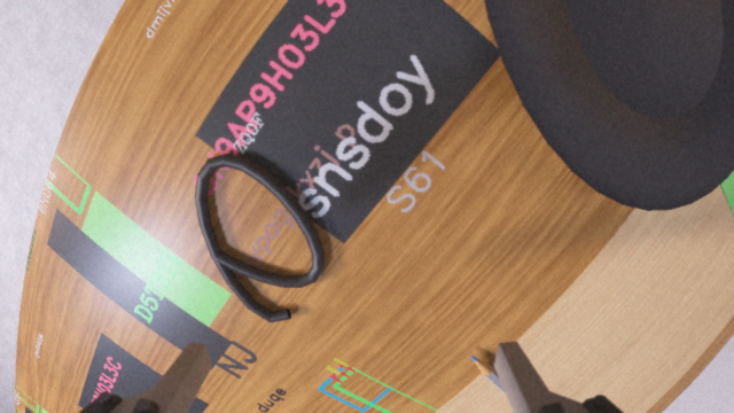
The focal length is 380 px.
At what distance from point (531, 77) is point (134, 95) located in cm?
18.2

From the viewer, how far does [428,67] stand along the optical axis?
15.6 centimetres

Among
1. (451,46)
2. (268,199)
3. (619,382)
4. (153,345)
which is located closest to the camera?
(451,46)

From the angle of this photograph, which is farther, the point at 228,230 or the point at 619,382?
the point at 619,382

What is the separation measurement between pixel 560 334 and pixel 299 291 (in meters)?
0.160

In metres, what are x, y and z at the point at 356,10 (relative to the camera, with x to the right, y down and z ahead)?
(-0.005, -0.084, 0.147)

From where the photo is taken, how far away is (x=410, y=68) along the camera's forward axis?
156 millimetres

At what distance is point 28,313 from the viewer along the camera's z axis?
0.196m

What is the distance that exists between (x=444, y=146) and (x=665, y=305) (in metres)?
0.208

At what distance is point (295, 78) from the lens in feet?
0.512

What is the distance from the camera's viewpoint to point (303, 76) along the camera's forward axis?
6.13 inches

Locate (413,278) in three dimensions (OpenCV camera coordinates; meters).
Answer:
(0.024, 0.036, 0.189)

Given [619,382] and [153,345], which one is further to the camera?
[619,382]

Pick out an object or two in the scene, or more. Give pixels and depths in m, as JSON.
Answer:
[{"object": "plate", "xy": [627, 91], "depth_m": 0.154}]

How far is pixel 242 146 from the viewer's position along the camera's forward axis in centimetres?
16.5

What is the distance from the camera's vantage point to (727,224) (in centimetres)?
18.7

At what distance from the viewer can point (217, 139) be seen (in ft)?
0.535

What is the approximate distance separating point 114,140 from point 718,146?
1.112 feet
